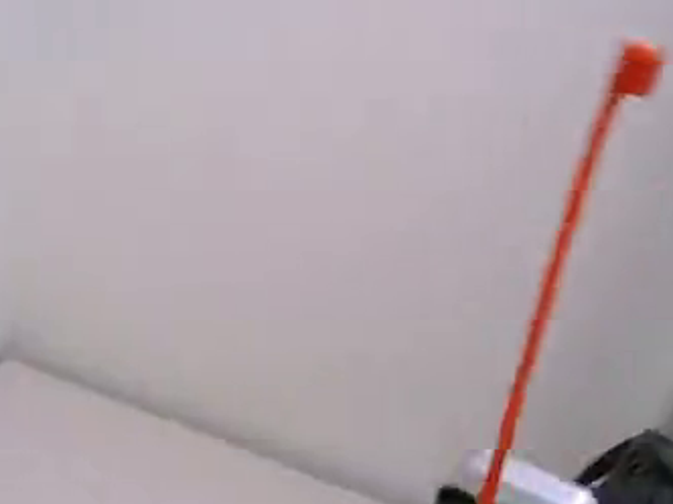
the point at (108, 460) depth value:
0.853 m.
depth reading for the point at (491, 286):
0.908 m.
distance camera to the point at (513, 464):
0.239 m.
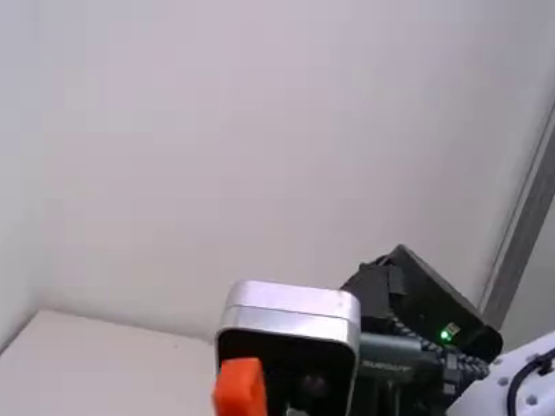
the point at (77, 369) depth value:
0.823 m.
depth reading for the point at (369, 98):
0.841 m.
distance camera to the point at (134, 183):
0.890 m.
